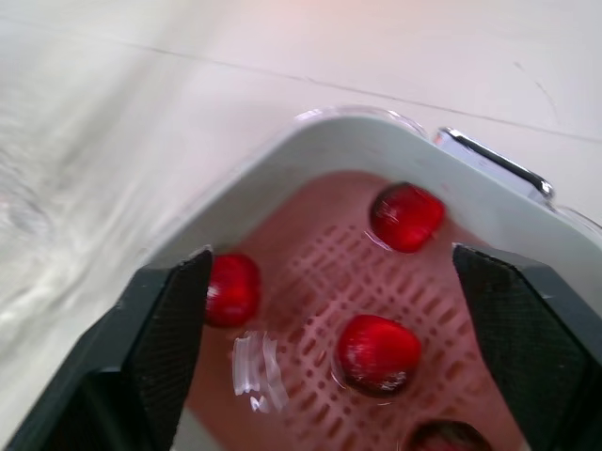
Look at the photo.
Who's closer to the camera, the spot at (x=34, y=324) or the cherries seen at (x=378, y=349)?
The cherries seen at (x=378, y=349)
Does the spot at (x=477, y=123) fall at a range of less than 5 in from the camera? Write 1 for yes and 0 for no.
0
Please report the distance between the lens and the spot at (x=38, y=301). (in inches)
8.2 in
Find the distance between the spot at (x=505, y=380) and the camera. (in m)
0.076 m
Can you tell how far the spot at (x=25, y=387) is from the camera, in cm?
18.5 cm
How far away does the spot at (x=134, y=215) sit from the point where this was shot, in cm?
23.1 cm
